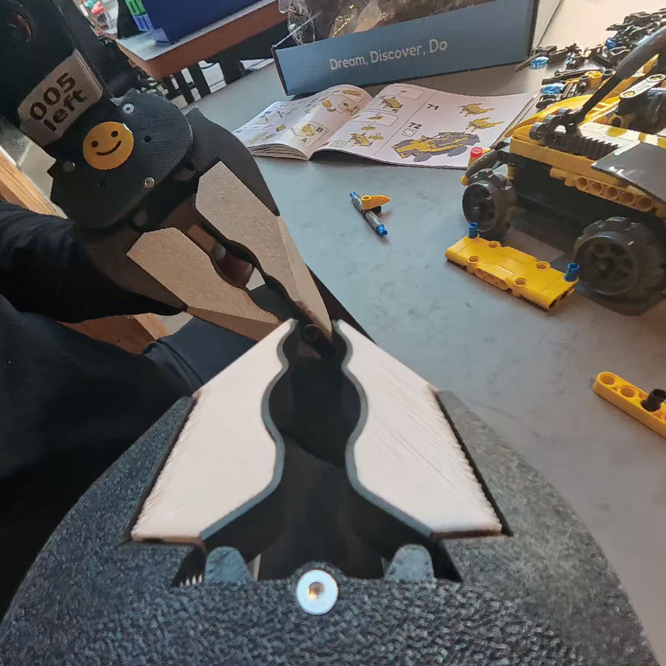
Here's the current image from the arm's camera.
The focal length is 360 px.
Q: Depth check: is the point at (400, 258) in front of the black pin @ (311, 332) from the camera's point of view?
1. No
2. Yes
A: 1.
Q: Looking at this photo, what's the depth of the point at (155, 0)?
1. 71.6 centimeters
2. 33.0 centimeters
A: 1.
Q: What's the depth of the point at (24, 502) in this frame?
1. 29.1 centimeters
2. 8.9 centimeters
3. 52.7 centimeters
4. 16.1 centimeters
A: 4.
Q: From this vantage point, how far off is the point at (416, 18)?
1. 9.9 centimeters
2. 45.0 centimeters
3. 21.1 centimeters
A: 2.
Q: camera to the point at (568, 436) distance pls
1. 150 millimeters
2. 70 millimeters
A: 1.
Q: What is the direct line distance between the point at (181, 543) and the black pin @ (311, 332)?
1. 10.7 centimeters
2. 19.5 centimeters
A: 1.
